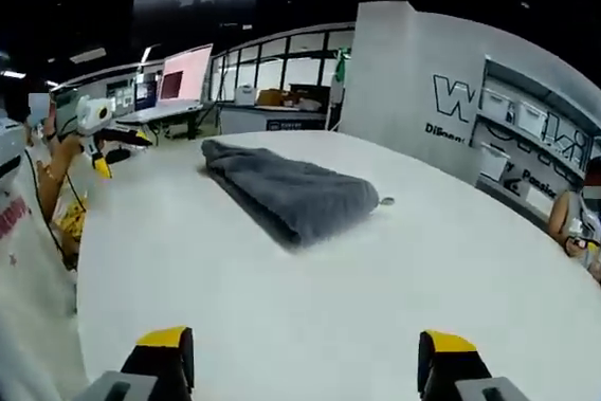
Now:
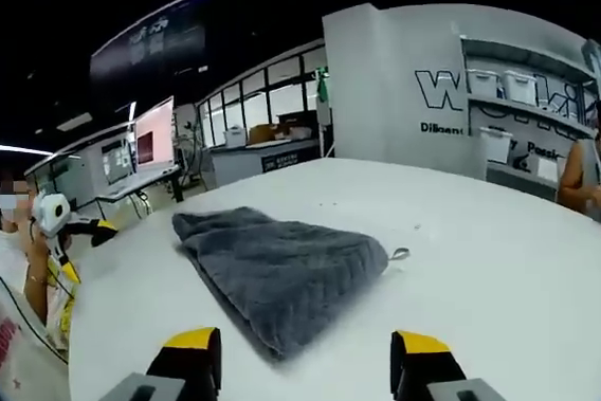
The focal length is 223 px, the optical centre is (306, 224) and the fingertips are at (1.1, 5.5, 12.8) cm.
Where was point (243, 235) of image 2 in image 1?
[268, 163]
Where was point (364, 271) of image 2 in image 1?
[362, 202]
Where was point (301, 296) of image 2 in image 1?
[317, 204]
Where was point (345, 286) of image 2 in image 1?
[348, 206]
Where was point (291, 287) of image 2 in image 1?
[310, 197]
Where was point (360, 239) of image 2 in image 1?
[360, 180]
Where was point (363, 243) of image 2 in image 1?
[362, 183]
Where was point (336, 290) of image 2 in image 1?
[343, 205]
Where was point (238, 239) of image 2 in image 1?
[264, 165]
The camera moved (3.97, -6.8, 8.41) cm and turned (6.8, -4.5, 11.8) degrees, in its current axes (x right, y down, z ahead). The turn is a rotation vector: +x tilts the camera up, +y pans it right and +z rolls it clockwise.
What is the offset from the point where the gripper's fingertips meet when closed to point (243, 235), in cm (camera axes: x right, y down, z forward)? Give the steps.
Match in image 1: (268, 163)
Lens distortion: too large to triangulate
Depth by eye ≈ 32.2 cm
Right of the camera ≈ -9.3 cm
Down from the camera ≈ 1.6 cm
From the fingertips = (right, down, depth) − fingertips = (-9.3, 1.6, 32.2) − (1.1, 5.5, 12.8) = (-10.4, -3.9, 19.4) cm
Between the fingers? no
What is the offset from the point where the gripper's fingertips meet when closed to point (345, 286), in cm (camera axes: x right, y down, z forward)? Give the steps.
Match in image 1: (348, 206)
Lens distortion: small
Corrected for the turn = (348, 206) rotated by (-6.8, 4.5, -11.8) degrees = (364, 222)
Disparity in y = 222 − 286 = -64 px
Pixels from centre = 222 − 224 = -2 px
Depth = (focal length × move down − pixels from centre × move ahead) / disparity = (223 × (-6.8) − (-2) × 8.41) / (-64) = (-1516.4 − (-16.82)) / (-64) = -1499.58 / (-64) = 23.4 cm
Right of the camera ≈ 4.2 cm
Down from the camera ≈ 6.7 cm
From the fingertips = (right, down, depth) − fingertips = (4.2, 6.7, 23.4) − (1.1, 5.5, 12.8) = (3.1, 1.2, 10.6) cm
Between the fingers? no
